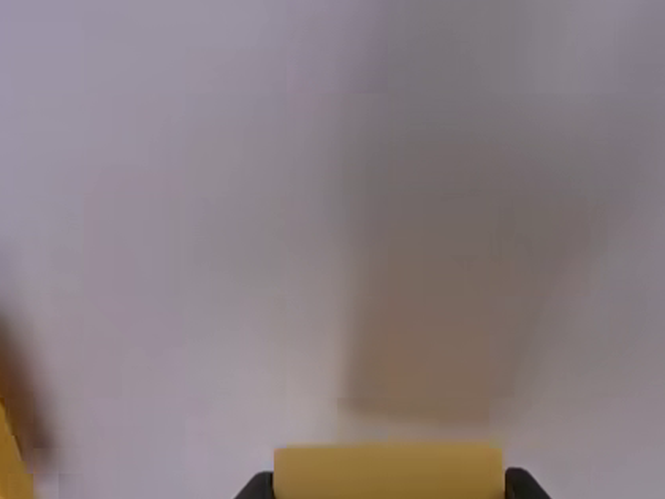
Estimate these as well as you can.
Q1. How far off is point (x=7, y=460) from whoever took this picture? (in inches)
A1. I'd say 5.3 inches.

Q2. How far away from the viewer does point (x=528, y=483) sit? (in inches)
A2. 3.2 inches, roughly.

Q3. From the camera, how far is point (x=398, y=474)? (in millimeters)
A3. Point (x=398, y=474) sits about 84 millimeters away.

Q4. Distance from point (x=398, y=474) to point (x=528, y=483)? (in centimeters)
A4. About 1.8 centimeters apart.

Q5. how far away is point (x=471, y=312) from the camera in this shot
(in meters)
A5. About 0.114 meters.

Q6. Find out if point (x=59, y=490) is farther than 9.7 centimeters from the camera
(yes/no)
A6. Yes.

